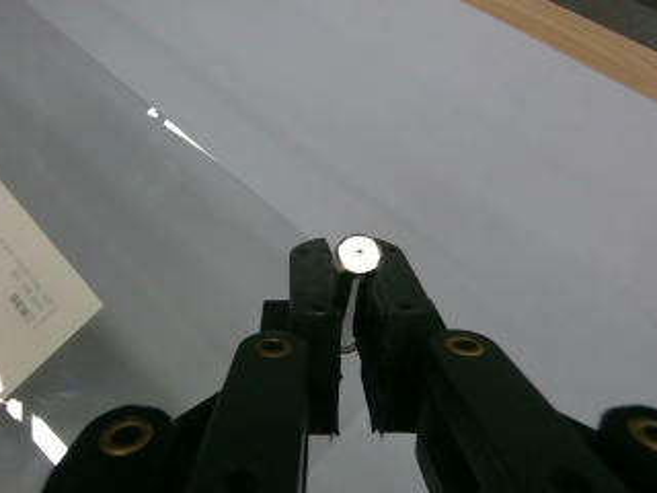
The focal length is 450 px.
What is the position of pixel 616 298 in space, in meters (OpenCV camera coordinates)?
(0.149, 0.027, 0.239)

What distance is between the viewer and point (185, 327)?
0.216 metres

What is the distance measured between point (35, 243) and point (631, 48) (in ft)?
1.372

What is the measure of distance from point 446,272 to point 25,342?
214 mm

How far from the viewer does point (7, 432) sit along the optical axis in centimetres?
19.1

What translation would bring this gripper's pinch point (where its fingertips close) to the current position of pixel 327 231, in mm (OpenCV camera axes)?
(-3, -15, 130)

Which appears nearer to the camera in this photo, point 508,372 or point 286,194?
point 508,372

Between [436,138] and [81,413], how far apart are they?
23.9 centimetres

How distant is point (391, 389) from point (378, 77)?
25.1 centimetres

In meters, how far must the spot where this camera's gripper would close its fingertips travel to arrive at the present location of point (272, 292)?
0.119

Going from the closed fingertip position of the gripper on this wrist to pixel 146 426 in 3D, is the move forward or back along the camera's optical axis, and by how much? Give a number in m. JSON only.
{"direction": "back", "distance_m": 0.057}

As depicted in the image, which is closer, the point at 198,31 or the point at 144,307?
the point at 144,307

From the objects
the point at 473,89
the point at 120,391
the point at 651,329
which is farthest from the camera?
the point at 473,89

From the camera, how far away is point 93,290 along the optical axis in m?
0.220

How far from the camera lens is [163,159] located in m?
0.253

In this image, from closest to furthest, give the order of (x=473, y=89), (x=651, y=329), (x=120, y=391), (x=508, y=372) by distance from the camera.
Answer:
(x=508, y=372), (x=120, y=391), (x=651, y=329), (x=473, y=89)

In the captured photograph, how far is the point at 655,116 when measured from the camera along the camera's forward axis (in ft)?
0.955

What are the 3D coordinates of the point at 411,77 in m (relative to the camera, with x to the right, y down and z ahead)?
(0.053, -0.109, 0.291)

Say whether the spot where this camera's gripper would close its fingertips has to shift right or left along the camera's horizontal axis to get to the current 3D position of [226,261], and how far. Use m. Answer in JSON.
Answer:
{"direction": "left", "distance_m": 0.056}

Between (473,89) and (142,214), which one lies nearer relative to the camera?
(142,214)

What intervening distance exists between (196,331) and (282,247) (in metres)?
0.061

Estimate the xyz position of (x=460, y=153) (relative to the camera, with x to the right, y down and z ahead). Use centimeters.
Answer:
(7.8, -5.5, 26.9)

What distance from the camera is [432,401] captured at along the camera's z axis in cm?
7.2

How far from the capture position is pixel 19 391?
19.9 cm

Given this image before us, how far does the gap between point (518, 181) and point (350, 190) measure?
3.87 inches

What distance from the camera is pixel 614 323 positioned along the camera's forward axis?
0.233 metres

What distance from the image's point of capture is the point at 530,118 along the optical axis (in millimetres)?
284
